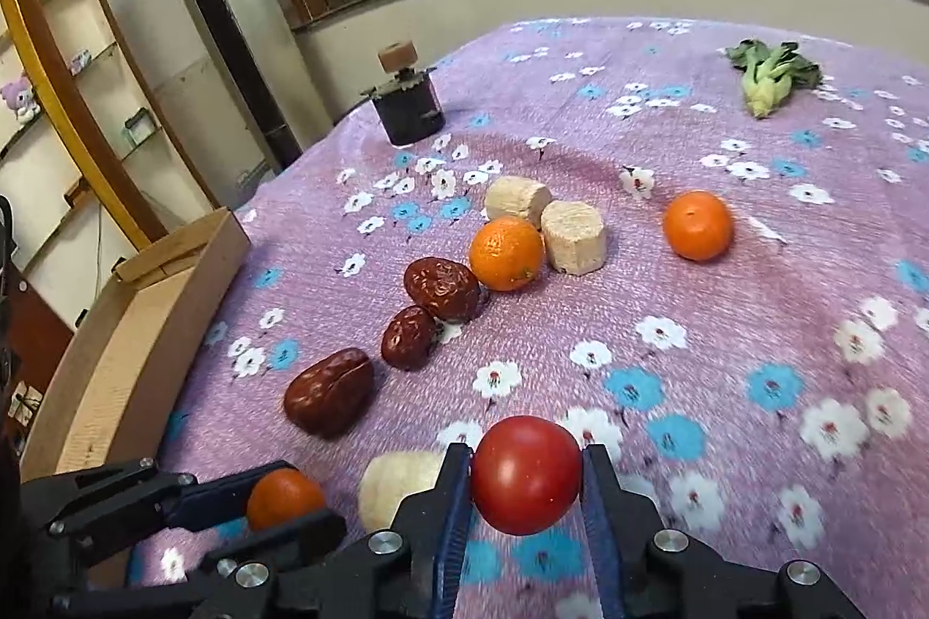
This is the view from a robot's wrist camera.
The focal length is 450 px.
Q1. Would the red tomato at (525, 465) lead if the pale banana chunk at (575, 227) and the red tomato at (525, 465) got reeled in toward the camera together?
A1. Yes.

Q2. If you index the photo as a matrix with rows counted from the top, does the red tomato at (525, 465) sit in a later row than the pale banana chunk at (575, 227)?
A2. Yes.

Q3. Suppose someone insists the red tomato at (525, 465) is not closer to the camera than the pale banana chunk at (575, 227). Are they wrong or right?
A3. Wrong.

